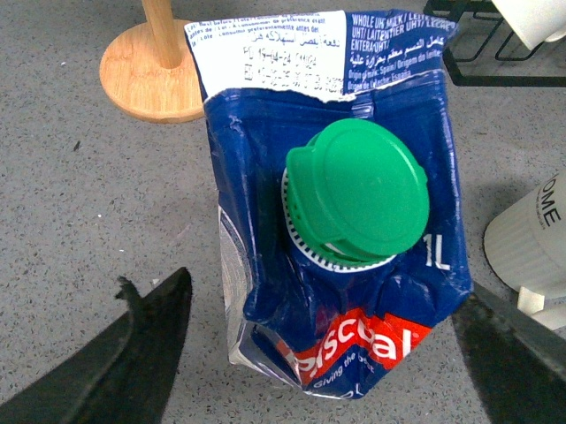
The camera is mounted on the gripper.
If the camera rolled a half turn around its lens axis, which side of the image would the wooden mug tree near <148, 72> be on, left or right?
right
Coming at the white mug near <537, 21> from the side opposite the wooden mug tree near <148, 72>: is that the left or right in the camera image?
right
